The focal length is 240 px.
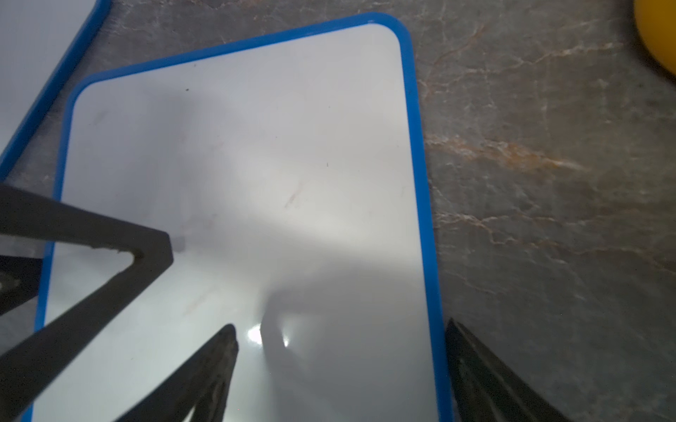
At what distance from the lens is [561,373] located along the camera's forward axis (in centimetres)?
9.0

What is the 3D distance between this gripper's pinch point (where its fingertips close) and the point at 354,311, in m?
0.01

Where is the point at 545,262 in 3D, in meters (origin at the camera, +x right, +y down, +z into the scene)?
(0.084, 0.022, 0.096)

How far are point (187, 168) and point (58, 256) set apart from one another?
0.09m

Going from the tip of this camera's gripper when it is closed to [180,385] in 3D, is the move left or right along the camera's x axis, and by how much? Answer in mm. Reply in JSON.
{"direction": "left", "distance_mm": 46}

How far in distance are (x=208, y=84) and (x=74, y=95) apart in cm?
9.9

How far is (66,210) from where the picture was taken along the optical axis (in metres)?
0.08

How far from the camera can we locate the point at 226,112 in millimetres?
133

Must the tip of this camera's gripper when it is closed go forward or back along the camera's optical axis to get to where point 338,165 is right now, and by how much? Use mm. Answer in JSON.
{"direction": "forward", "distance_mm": 21}

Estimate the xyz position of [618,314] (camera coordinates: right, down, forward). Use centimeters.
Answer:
(10.6, 3.9, 9.0)

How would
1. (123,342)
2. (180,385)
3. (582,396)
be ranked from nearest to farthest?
(180,385) < (582,396) < (123,342)

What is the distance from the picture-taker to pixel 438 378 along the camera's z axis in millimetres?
96

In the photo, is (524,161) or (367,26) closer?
(524,161)

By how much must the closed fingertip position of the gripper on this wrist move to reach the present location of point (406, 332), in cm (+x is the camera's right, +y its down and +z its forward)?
(2.8, 0.0, 0.6)

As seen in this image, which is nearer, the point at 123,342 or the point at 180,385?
the point at 180,385

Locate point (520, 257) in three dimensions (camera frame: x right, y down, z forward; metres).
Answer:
(0.075, 0.020, 0.098)

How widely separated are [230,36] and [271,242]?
11.8 centimetres

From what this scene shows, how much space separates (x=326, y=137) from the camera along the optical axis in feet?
0.39

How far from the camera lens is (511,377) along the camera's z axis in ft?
0.23

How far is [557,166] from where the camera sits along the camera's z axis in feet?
0.33

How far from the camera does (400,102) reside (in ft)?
0.38

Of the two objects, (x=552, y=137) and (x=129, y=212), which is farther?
(x=129, y=212)

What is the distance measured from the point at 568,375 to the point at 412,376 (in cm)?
5.7

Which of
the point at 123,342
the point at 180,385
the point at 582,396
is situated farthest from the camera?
the point at 123,342

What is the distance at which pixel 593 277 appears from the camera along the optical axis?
0.304ft

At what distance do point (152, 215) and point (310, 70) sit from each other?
11.5 centimetres

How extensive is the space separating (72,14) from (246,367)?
0.25 meters
